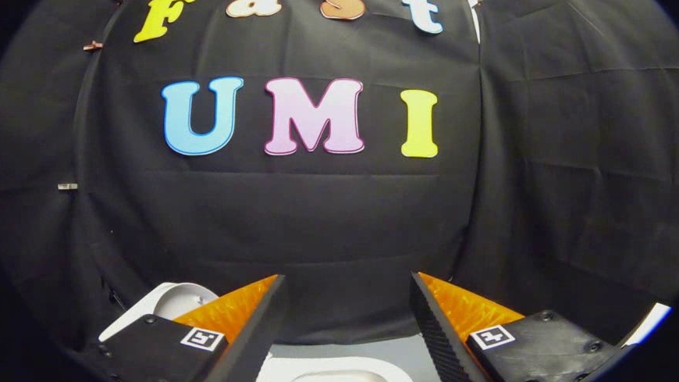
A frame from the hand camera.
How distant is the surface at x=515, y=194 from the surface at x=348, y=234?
approx. 702 millimeters
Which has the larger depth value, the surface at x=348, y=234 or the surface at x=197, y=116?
the surface at x=348, y=234
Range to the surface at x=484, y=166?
approx. 975 millimeters
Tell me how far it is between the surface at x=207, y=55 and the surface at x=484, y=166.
approx. 1277 millimeters
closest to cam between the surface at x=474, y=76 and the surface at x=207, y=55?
the surface at x=207, y=55
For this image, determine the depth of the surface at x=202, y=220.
approx. 844 millimeters
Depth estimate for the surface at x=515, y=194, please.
approx. 836 millimeters
